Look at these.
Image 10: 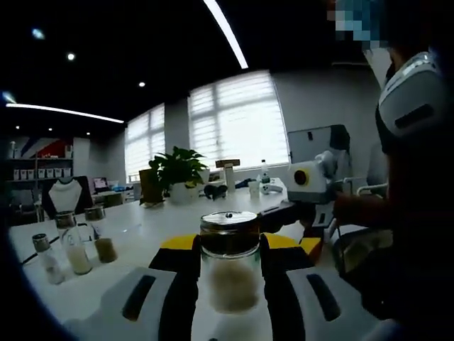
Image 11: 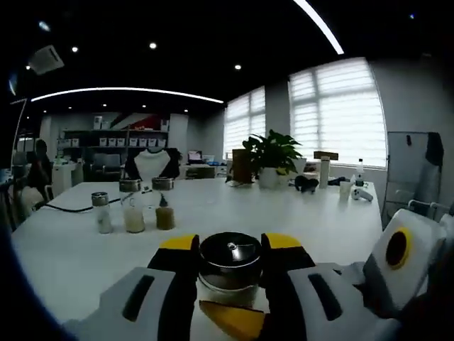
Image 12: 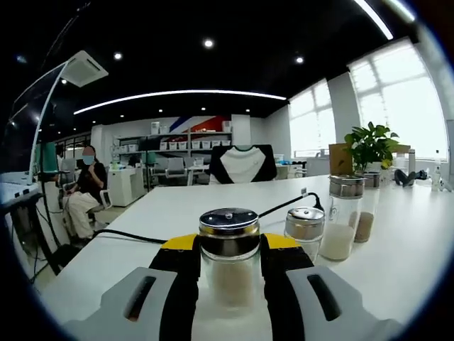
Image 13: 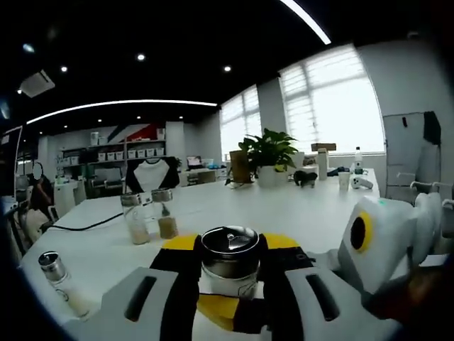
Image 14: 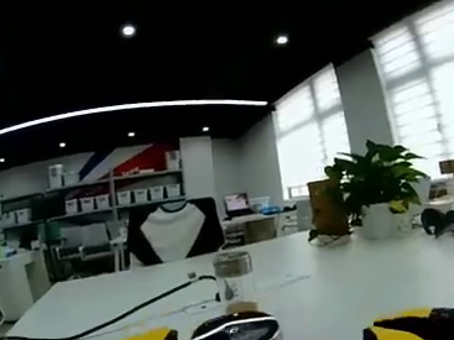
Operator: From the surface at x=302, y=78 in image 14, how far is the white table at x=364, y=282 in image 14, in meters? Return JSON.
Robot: {"answer_m": 3.77}
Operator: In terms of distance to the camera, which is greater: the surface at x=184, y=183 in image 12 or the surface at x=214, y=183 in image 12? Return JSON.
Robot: {"answer": "surface at x=184, y=183 in image 12"}
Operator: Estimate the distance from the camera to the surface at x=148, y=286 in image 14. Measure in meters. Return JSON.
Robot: {"answer_m": 0.68}
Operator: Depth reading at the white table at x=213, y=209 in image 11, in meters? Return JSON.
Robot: {"answer_m": 0.49}
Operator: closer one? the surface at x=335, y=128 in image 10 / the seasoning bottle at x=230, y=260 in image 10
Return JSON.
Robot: {"answer": "seasoning bottle at x=230, y=260 in image 10"}
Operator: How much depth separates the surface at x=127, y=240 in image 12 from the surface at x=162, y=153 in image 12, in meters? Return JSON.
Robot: {"answer_m": 4.45}
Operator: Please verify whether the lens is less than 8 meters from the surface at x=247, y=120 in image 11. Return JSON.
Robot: {"answer": true}
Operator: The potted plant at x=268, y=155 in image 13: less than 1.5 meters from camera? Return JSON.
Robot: {"answer": true}
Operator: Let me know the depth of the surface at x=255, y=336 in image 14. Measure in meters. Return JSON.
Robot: {"answer_m": 0.12}
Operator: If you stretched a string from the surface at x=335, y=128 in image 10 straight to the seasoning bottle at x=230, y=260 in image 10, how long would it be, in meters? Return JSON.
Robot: {"answer_m": 2.28}
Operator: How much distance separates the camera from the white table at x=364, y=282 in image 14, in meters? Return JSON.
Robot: {"answer_m": 0.43}
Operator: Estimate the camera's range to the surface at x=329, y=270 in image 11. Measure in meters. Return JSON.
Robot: {"answer_m": 0.05}
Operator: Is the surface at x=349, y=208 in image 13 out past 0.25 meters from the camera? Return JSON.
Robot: {"answer": true}
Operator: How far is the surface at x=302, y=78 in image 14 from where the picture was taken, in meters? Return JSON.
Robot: {"answer_m": 3.71}
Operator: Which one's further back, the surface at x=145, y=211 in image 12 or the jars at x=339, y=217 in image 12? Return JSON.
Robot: {"answer": "surface at x=145, y=211 in image 12"}
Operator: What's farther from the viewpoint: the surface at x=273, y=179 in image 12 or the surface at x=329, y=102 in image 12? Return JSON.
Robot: {"answer": "surface at x=329, y=102 in image 12"}
